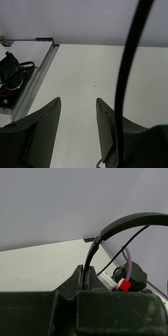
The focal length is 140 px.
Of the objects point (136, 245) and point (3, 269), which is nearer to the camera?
point (3, 269)

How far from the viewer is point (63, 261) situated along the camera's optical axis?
30.69 inches

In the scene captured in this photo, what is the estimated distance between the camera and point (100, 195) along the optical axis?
0.723m

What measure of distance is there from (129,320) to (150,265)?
88.0cm

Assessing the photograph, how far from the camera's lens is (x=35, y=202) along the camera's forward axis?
56.3cm

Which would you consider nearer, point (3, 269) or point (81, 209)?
point (3, 269)

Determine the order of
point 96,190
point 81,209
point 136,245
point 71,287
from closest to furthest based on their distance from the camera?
point 71,287, point 96,190, point 81,209, point 136,245

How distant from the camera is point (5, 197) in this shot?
490 mm

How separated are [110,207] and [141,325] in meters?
0.881

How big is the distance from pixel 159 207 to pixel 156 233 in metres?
0.138

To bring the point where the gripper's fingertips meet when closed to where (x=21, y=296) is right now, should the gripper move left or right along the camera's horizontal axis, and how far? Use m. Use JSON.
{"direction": "left", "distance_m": 0.019}

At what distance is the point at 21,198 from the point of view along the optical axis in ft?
1.701

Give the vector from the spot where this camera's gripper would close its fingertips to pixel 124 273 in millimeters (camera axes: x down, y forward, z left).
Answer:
(31, 162, -91)

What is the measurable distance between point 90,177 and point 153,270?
62.3 cm

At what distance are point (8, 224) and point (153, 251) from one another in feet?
2.481

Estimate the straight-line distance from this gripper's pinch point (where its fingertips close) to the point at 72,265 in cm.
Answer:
64.2

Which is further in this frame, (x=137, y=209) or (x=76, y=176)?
(x=137, y=209)

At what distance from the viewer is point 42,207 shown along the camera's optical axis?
603 millimetres

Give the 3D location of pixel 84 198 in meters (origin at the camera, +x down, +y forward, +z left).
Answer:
(-0.266, 0.679, -0.003)

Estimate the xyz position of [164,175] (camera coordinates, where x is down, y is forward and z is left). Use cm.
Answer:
(-38.4, 66.5, -40.5)

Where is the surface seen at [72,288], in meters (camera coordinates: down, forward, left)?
(0.023, 0.085, 0.007)

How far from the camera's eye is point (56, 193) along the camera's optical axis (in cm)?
57.9

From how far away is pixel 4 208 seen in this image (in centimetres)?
52.1

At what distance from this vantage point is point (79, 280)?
10.5cm

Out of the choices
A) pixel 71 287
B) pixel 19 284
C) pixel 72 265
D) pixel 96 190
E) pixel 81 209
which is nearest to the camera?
pixel 71 287

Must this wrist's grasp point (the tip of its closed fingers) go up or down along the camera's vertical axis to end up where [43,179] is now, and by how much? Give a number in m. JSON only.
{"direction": "up", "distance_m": 0.282}

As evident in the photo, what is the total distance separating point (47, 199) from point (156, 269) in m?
0.695
